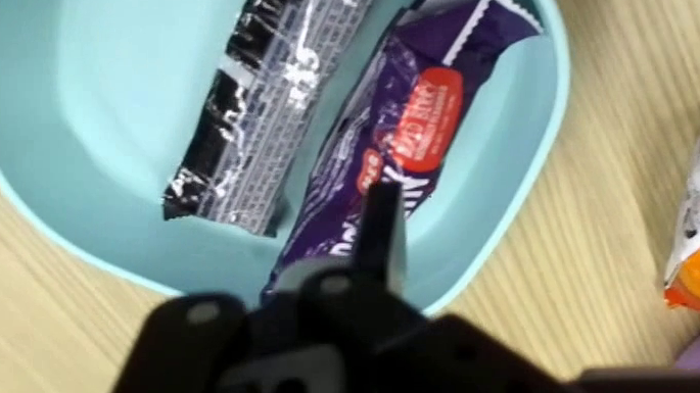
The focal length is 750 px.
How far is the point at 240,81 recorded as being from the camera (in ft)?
0.848

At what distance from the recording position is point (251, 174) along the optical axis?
278 mm

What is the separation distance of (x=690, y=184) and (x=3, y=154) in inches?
9.59

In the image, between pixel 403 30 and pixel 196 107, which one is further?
pixel 196 107

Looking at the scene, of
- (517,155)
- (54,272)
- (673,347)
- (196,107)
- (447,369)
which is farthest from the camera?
(54,272)

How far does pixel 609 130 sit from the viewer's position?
10.40 inches

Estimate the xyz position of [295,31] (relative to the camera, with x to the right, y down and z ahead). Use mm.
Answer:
(-17, -53, 242)

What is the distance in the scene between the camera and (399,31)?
23.5cm

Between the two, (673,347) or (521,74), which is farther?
(673,347)

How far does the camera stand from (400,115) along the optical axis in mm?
242

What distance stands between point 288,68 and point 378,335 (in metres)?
0.163

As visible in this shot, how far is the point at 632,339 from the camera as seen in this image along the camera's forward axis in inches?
12.66

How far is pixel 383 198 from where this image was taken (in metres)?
0.147

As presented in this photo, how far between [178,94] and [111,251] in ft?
0.232

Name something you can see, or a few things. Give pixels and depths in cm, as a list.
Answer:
- purple berry bar [406,115]: 24.2 cm
- black-wrapped bar [286,49]: 24.7 cm

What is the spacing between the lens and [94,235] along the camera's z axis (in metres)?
0.315

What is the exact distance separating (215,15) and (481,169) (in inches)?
4.39

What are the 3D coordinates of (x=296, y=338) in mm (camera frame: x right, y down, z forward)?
(-8, 21, 117)
